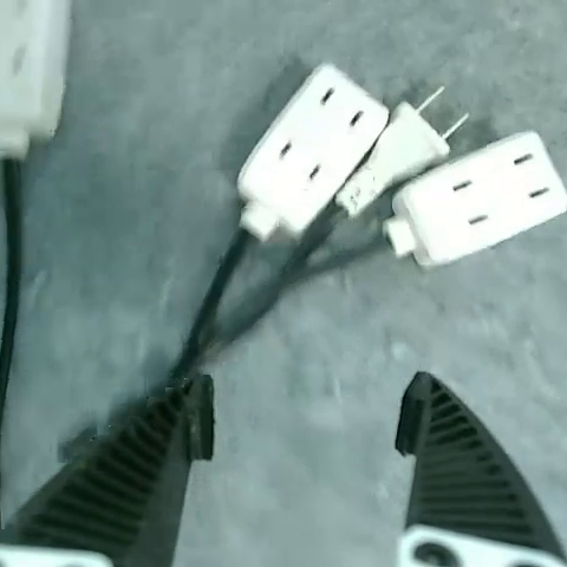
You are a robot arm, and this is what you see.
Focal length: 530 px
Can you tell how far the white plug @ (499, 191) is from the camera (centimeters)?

19

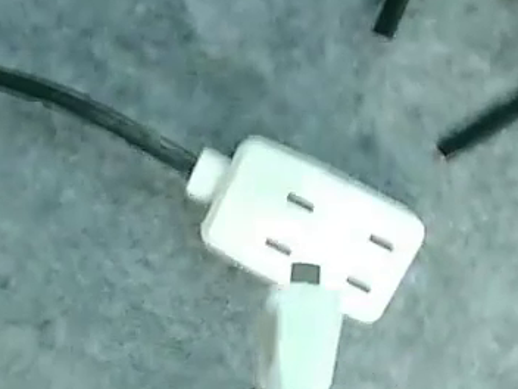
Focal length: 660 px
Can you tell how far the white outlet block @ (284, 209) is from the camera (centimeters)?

16

